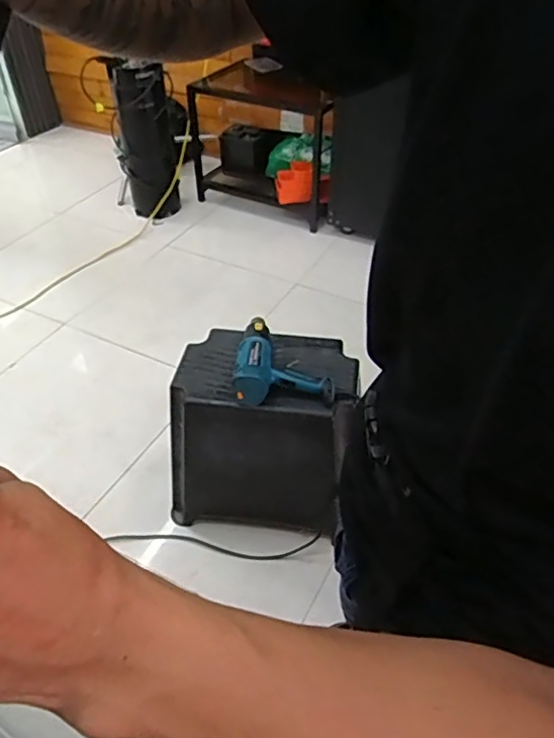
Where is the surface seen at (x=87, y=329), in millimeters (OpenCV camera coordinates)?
(-655, -138, 2021)

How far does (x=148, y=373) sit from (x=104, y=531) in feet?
1.92

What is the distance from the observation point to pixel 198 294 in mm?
2158

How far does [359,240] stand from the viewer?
2278mm

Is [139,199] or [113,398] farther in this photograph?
[139,199]

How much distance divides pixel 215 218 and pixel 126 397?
3.389 feet

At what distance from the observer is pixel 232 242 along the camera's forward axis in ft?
7.79

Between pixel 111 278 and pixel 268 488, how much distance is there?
124.7 cm

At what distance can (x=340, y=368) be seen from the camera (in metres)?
1.24

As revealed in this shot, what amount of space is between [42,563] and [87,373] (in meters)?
1.76

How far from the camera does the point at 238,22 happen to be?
0.34 m

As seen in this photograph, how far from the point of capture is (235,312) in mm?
2078

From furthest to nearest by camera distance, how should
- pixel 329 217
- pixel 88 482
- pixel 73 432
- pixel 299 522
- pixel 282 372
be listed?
pixel 329 217, pixel 73 432, pixel 88 482, pixel 299 522, pixel 282 372

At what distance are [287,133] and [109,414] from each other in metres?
1.50

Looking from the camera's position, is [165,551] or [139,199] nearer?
[165,551]

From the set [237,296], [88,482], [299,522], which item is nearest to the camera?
[299,522]

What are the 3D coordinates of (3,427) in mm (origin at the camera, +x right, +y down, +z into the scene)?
(-783, 167, 1674)

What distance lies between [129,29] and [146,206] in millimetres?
2296

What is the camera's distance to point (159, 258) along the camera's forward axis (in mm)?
2325

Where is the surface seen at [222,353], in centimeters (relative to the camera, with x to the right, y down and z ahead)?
(-11.9, -3.4, 128.4)

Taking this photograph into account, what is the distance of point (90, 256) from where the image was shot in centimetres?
230.8

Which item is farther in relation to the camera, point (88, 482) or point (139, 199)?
point (139, 199)

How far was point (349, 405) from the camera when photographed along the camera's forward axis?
3.803ft
